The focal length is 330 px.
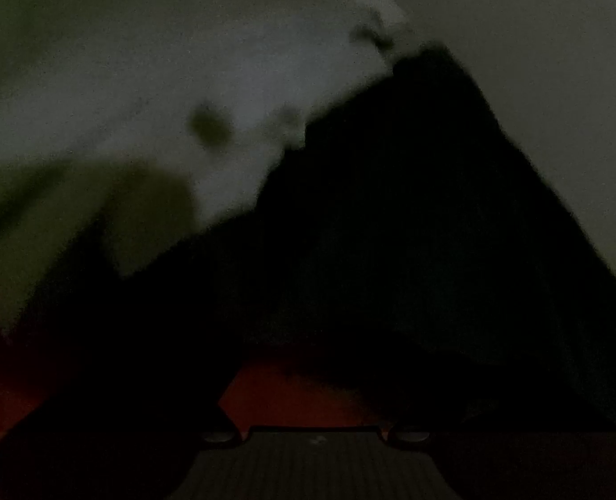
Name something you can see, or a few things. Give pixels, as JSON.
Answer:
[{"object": "black garment", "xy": [403, 224]}]

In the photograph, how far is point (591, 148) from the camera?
1.637ft

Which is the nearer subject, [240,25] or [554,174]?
[240,25]

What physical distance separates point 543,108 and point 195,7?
0.680 meters

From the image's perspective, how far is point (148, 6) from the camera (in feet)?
0.422

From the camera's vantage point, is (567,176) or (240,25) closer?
(240,25)

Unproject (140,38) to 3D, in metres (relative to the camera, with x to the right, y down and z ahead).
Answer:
(-0.084, -0.107, 0.126)

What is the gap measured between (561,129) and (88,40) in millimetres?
775

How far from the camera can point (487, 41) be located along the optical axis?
1.599 feet

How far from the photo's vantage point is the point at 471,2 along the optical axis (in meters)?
0.449

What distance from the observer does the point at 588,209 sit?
0.582 metres

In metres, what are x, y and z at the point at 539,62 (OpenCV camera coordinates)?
(0.449, -0.375, 0.458)

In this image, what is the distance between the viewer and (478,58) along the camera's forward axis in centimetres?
52.1

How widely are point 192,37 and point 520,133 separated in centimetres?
68.8

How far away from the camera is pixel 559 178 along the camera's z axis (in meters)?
0.583

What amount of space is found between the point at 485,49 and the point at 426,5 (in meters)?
0.144

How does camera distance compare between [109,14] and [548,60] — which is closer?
[109,14]

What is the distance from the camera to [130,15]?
12.4 cm
